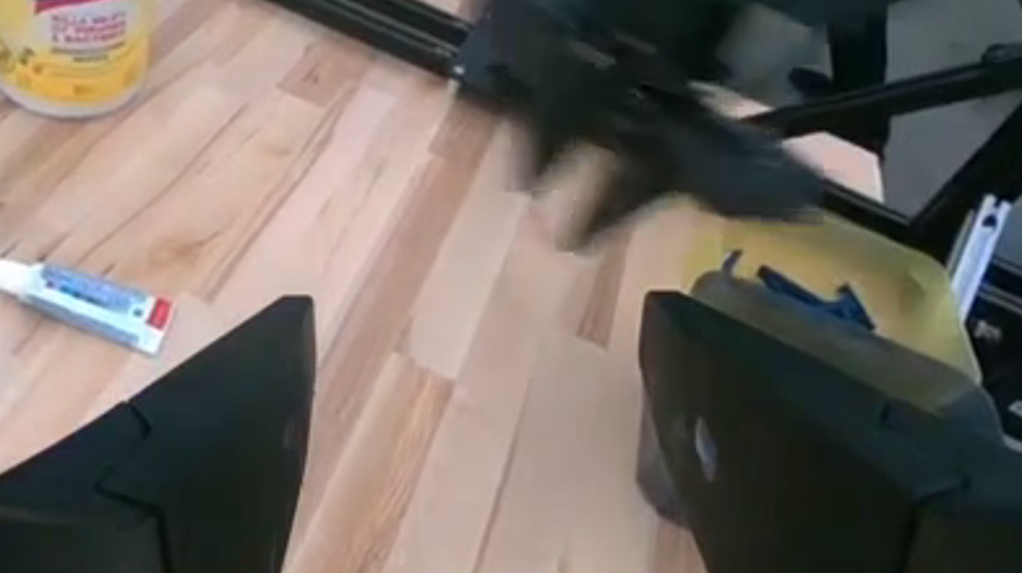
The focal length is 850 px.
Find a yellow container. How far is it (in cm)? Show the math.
Pixel: (819, 251)
Edges: (700, 232), (958, 315)
Size in the image = √((958 − 700)² + (315 − 232)²) = 271 px
Actual size ≈ 19.0 cm
Depth = focal length × actual size / size in the image = 850 × 19.0 / 271 = 59.6 cm
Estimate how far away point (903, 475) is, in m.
0.061
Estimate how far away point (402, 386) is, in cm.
51.1
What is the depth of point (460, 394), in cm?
51.7
